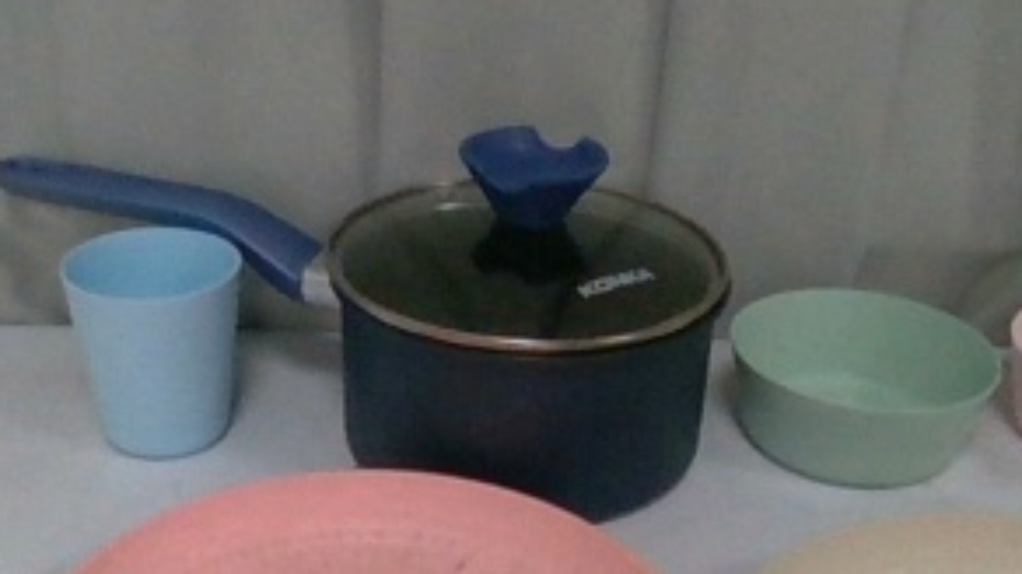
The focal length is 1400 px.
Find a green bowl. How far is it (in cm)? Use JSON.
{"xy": [859, 351], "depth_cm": 67.7}
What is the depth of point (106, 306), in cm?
57.1
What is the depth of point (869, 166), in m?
0.651
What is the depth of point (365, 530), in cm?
55.1
